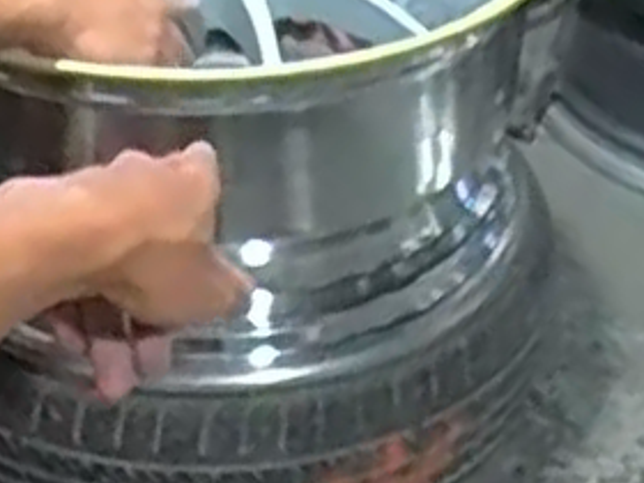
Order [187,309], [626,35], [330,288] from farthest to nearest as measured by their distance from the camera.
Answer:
[626,35], [330,288], [187,309]

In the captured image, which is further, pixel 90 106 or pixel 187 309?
pixel 90 106

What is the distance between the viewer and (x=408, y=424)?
3.255 feet

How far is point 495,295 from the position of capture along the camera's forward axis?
103.8 centimetres

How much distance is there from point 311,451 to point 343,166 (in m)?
0.197

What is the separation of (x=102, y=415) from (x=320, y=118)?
25.0 cm

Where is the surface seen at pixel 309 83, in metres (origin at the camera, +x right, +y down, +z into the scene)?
(-0.008, -0.097, 0.866)

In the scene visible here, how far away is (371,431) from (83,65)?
0.338 m

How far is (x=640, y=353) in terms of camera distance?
4.133ft

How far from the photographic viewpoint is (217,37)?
0.946 m

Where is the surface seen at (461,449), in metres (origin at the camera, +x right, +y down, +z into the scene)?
(0.100, 0.151, 1.037)

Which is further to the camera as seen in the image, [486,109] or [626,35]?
[626,35]

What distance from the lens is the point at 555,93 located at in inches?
61.72

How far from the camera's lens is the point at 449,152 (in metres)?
0.988

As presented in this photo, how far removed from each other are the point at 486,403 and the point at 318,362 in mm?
147

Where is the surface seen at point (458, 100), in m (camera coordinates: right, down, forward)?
(0.094, -0.098, 0.989)

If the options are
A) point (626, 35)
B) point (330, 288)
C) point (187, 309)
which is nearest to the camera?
point (187, 309)

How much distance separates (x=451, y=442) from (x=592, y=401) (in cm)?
22.4

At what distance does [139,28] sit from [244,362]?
25.1 cm

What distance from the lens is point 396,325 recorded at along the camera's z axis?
3.235 feet

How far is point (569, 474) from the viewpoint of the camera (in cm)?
113.4

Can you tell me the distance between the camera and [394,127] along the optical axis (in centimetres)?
94.9
